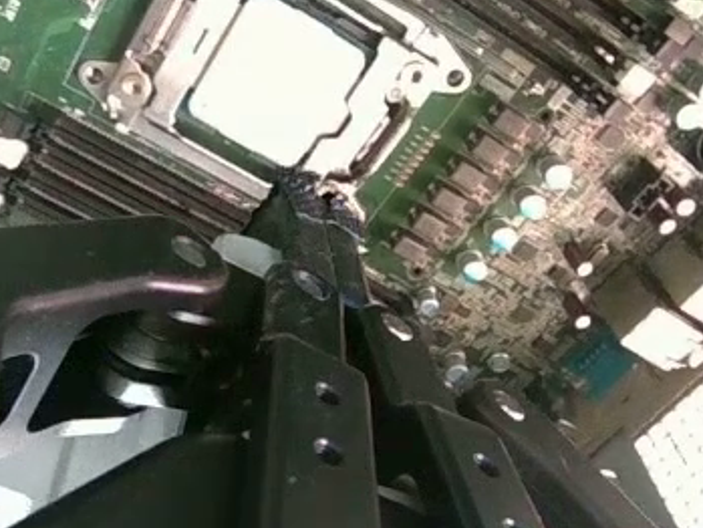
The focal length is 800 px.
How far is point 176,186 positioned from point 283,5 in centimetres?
6.8

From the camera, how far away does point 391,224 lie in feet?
0.891

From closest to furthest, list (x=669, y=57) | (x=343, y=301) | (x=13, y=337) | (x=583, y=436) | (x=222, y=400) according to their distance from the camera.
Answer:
(x=13, y=337) → (x=222, y=400) → (x=343, y=301) → (x=669, y=57) → (x=583, y=436)

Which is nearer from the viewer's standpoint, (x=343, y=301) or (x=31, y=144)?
(x=343, y=301)

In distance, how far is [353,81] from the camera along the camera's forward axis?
0.237m

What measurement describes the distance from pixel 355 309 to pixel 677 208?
172mm

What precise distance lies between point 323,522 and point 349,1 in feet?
0.616

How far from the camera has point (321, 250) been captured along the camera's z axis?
0.452ft

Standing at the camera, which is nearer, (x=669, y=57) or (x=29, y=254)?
(x=29, y=254)

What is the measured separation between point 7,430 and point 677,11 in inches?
8.75

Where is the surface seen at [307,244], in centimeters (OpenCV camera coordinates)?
(-0.8, -0.3, 13.5)

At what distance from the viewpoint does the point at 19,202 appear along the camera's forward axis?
24.8 centimetres

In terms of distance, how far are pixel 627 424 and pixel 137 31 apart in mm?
206

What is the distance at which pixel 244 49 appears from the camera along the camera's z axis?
22.8cm

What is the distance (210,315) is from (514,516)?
0.154ft

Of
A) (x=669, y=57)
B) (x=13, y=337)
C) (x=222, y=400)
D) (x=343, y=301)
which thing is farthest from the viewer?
(x=669, y=57)

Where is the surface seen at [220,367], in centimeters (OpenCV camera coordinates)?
(-1.9, 1.5, 11.2)

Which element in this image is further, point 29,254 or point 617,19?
point 617,19

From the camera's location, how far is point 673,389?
277 mm

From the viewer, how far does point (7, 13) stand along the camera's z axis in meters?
0.223

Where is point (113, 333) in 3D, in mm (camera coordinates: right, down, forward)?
(-32, 9, 104)

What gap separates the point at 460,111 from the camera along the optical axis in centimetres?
25.3

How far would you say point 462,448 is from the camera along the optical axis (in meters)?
0.095
